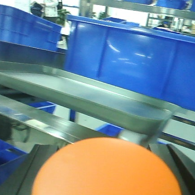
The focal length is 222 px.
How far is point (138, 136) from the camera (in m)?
0.260
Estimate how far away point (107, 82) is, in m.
0.638
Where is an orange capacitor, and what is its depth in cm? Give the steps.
Location: (106, 175)
Edges: (36, 176), (175, 176)
Apparent span = 175 - 36 = 139 px
Real span ≈ 4.9 cm
Depth = focal length * real span / apparent span = 222 * 4.9 / 139 = 7.8 cm
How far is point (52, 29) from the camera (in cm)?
96.9
